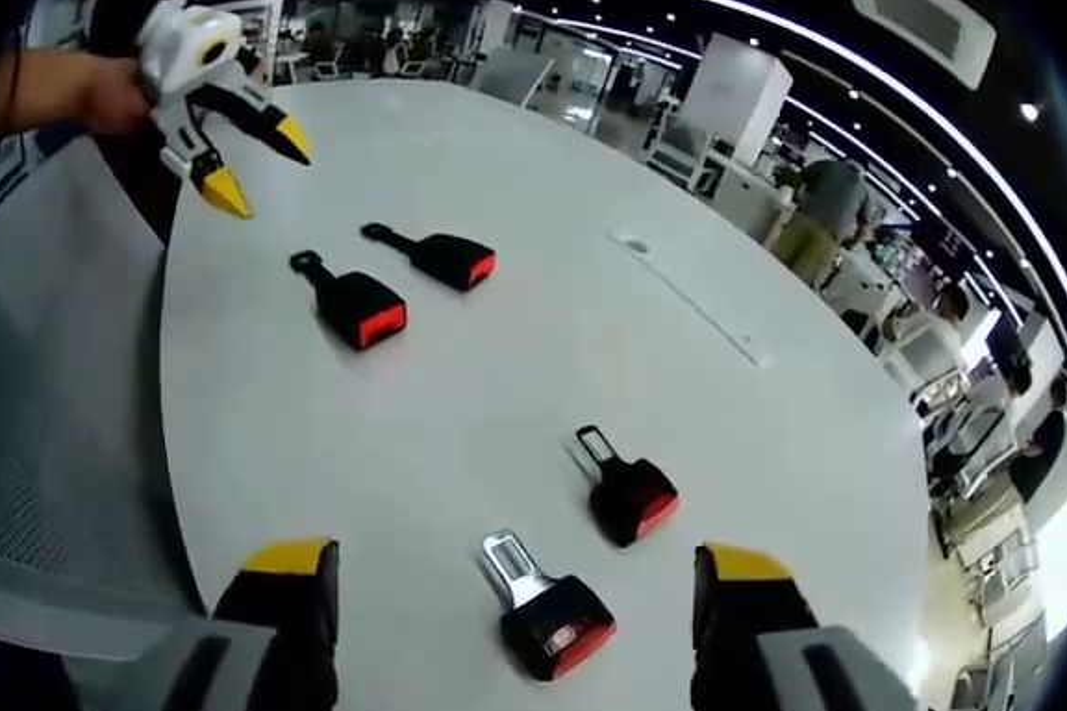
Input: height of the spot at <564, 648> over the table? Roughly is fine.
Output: Its height is 0.03 m.
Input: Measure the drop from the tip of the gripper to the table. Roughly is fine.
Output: The drop is 0.09 m.
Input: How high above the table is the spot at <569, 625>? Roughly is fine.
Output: It's 0.03 m up.
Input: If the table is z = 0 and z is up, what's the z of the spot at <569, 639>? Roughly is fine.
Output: It's 0.03 m up.
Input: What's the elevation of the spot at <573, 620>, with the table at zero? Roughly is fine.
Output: Its height is 0.03 m.
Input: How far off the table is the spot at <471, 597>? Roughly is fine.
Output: It's 0.00 m up.
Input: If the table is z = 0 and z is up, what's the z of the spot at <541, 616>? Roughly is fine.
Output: It's 0.03 m up.
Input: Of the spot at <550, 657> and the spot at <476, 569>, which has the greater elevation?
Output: The spot at <550, 657> is higher.
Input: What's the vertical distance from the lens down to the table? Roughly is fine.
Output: The camera is at 0.22 m.
